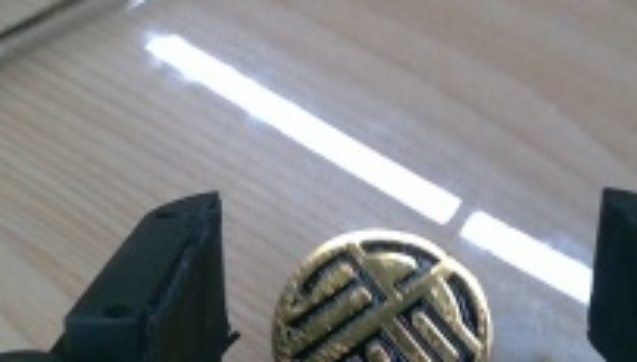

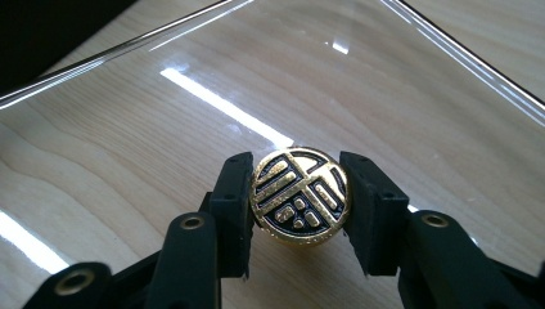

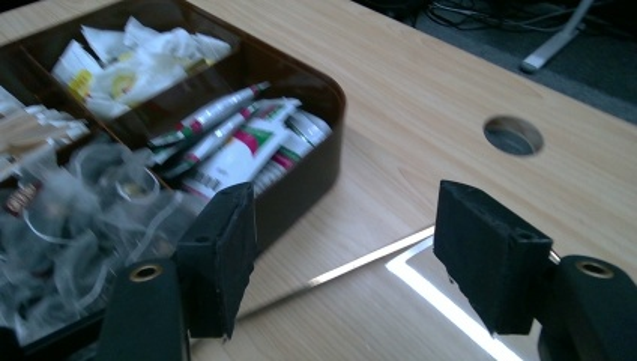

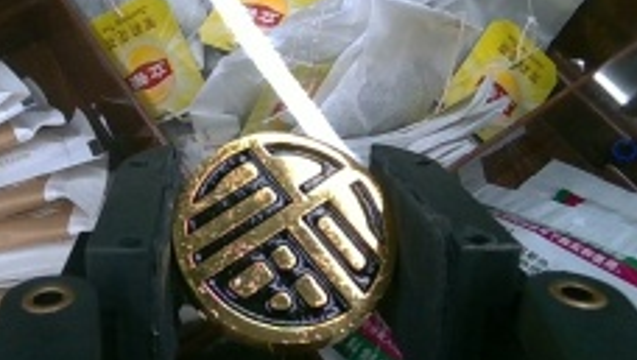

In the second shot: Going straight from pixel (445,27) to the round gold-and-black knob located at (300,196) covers 18.0 centimeters.
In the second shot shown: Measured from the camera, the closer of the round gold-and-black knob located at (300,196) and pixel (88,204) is the round gold-and-black knob located at (300,196).
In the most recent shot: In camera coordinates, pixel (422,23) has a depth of 15.1 centimeters.
